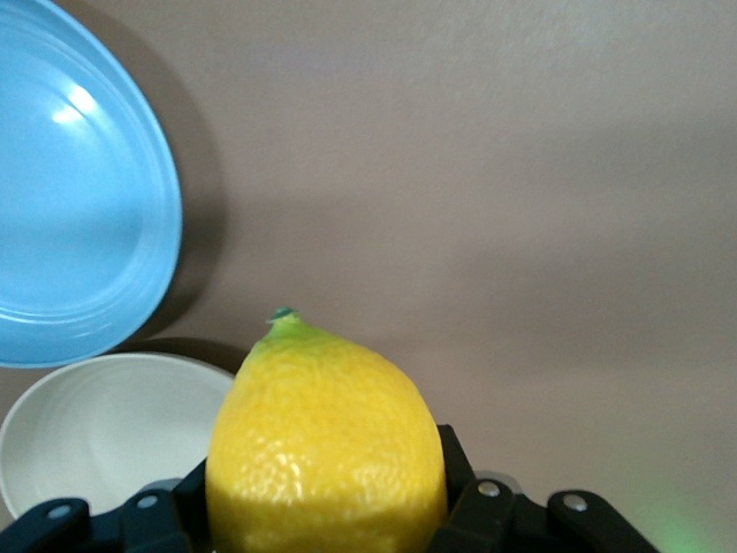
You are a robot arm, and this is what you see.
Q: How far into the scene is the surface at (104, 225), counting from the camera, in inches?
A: 9.4 inches
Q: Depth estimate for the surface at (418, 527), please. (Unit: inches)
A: 4.2 inches
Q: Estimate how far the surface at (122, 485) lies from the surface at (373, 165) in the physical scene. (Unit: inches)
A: 10.8 inches
